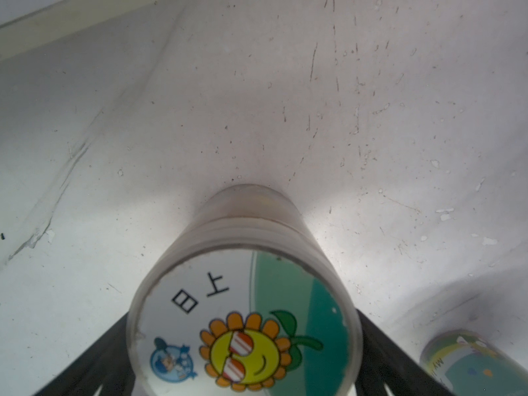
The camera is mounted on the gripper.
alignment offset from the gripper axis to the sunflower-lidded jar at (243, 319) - Left: 0.1 cm, then up: 2.0 cm
